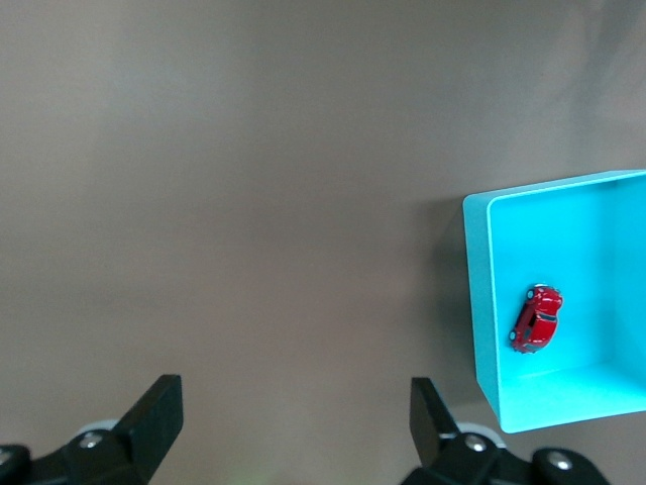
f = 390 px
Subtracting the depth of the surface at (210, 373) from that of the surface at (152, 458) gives -46.3 cm.
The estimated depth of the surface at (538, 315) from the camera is 53.9 cm.
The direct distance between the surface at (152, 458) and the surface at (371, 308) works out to 46.8 cm.
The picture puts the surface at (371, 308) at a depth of 57.6 cm.
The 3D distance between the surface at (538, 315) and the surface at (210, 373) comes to 48.2 cm.
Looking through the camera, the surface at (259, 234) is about 54.7 cm away.
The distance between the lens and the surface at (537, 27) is 49.7 cm.
